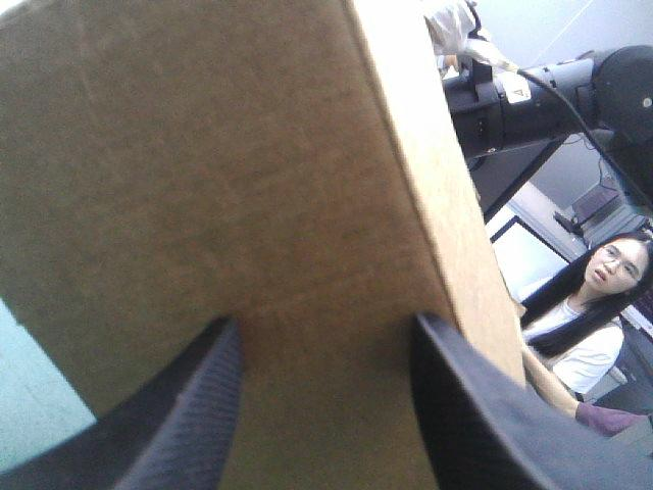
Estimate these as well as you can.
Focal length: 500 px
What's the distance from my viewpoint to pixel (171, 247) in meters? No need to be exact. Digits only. 0.11
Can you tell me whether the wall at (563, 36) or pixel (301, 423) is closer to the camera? pixel (301, 423)
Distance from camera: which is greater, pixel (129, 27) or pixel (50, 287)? pixel (50, 287)
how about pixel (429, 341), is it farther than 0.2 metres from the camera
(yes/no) No
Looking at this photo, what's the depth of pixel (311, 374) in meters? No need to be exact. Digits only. 0.12
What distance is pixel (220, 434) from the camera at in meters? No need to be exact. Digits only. 0.10
